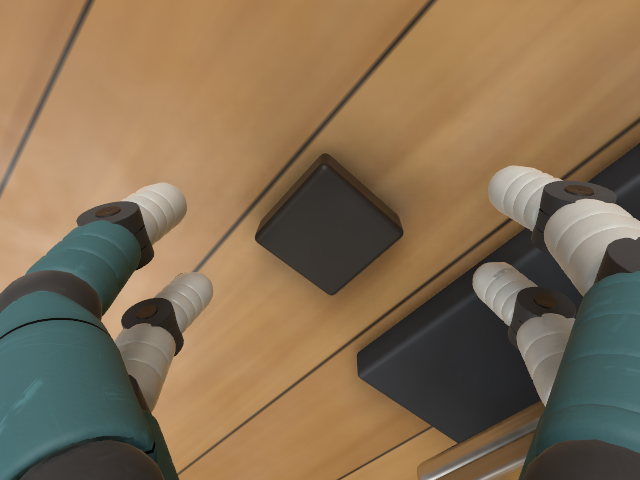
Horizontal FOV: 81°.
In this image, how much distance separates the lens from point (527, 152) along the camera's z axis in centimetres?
15.3

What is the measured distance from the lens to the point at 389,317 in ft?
0.65

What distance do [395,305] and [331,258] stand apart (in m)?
0.06

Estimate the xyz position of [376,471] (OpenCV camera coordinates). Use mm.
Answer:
(41, 167, 271)

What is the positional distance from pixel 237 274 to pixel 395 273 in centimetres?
7.9

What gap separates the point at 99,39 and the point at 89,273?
0.337ft

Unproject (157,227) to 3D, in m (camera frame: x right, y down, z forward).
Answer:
(-0.049, -0.004, 0.115)

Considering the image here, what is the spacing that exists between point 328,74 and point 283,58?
18 millimetres

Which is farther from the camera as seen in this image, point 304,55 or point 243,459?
point 243,459

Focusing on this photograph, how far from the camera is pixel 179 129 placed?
0.505ft

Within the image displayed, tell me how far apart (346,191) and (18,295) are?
10.4 cm

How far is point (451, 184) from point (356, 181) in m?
0.04

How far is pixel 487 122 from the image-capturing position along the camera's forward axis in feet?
0.49

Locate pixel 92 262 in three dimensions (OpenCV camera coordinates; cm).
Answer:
(-5.2, 0.5, 8.6)

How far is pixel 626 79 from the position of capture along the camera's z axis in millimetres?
139

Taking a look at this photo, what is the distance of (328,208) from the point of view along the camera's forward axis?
0.15m

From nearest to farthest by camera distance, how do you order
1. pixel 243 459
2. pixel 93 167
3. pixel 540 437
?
pixel 540 437, pixel 93 167, pixel 243 459

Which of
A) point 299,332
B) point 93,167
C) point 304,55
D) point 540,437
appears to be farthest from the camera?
point 299,332

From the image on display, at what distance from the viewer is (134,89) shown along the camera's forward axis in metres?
0.15

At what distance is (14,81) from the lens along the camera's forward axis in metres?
0.15

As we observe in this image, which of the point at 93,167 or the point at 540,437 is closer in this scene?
the point at 540,437

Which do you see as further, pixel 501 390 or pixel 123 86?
pixel 501 390

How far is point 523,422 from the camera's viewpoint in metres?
0.13
